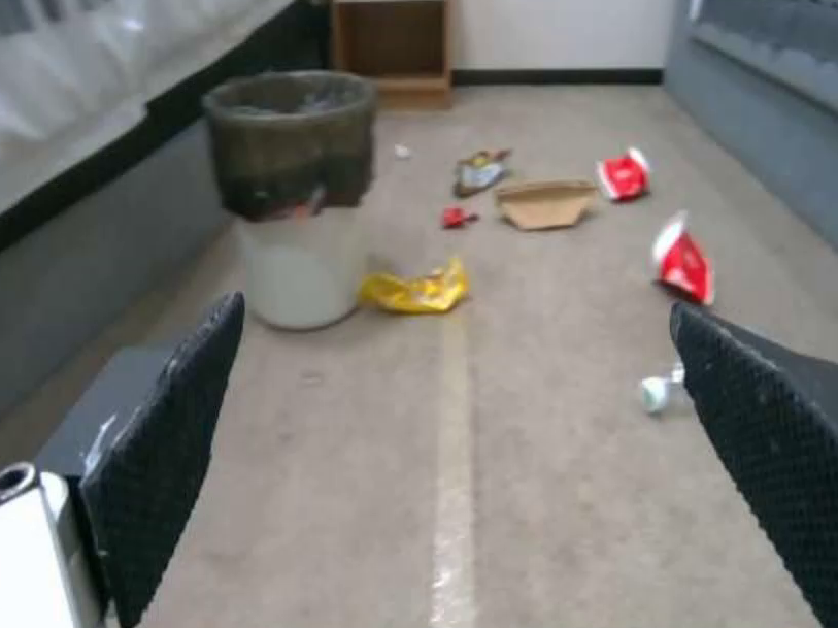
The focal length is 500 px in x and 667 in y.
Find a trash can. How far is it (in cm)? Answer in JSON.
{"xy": [290, 132], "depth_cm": 64.4}
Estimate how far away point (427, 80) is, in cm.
173.9
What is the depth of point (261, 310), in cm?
78.1
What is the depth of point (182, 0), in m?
0.82
